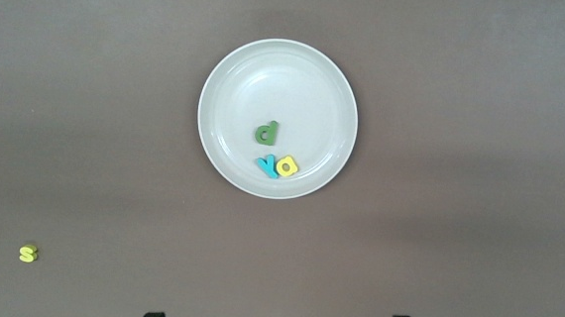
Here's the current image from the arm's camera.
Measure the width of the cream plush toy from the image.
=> not found
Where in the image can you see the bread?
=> no bread visible
